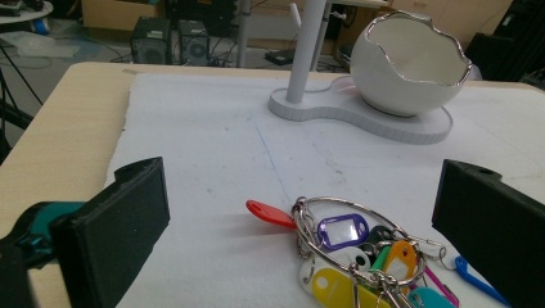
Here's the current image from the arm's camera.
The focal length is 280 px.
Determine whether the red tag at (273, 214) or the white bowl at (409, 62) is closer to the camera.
The red tag.
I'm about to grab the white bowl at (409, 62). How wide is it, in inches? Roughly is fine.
5 inches.
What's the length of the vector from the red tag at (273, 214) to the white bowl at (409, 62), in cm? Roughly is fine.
33 centimeters.
